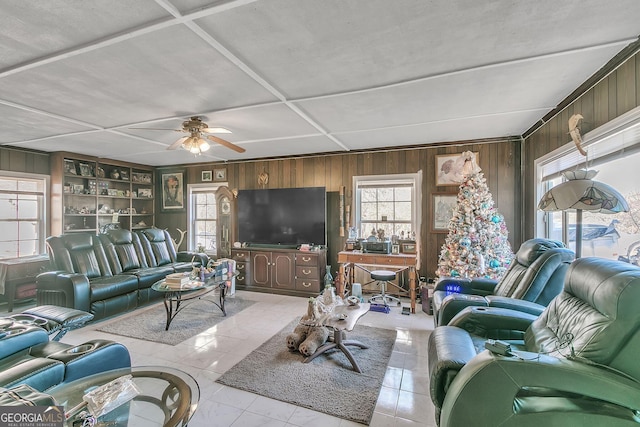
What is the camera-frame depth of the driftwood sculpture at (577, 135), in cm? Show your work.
Edge pixels: (578, 113), (582, 156)
Actual span parallel to the image plane ≈ 37.2 cm
Span in pixels = √((582 - 578)² + (156 - 113)²) = 43 px
Focal length ≈ 290 px
Depth = focal length × actual span / span in pixels = 290 × 37.2 / 43 = 250.9 cm
